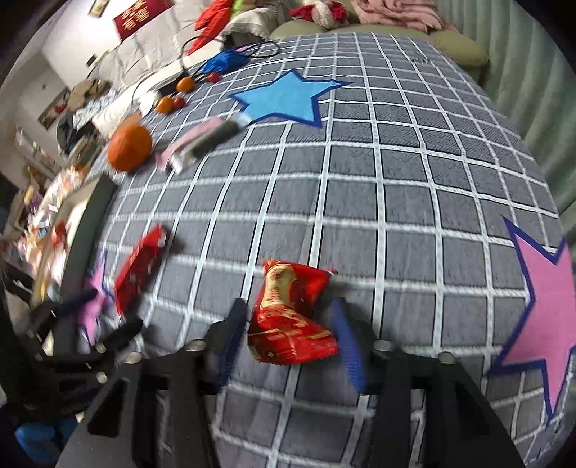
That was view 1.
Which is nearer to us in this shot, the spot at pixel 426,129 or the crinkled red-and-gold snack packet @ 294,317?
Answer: The crinkled red-and-gold snack packet @ 294,317 is closest.
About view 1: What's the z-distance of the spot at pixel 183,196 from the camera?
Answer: Looks like 19.3 cm.
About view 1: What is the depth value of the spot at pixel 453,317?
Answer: Roughly 10.4 cm.
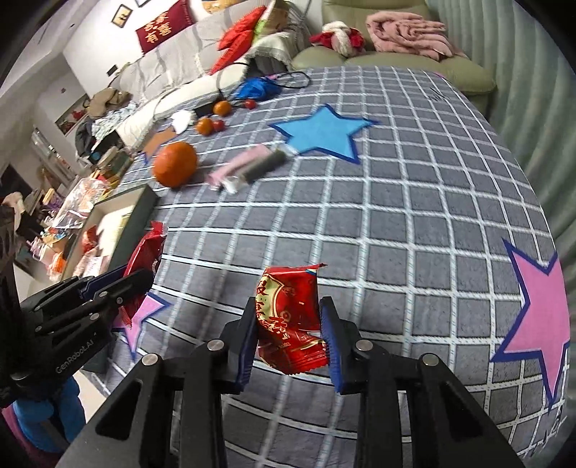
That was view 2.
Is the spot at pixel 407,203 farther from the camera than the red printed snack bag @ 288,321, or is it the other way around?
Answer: The spot at pixel 407,203 sits farther back.
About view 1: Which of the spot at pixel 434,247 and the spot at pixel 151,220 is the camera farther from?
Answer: the spot at pixel 151,220
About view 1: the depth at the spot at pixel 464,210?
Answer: 12.6 cm, roughly.
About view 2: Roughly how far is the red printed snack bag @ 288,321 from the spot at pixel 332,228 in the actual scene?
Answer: Close to 11.2 cm.
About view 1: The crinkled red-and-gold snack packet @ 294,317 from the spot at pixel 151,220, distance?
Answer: The distance is about 17.7 cm.
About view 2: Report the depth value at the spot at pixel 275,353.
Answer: It's 9.8 cm away.
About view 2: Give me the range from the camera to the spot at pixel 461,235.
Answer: Around 16.3 cm.
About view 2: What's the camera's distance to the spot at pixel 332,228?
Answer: About 20.0 cm from the camera.
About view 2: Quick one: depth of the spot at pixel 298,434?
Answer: Its depth is about 11.8 cm.
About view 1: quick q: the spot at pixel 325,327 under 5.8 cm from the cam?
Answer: No.
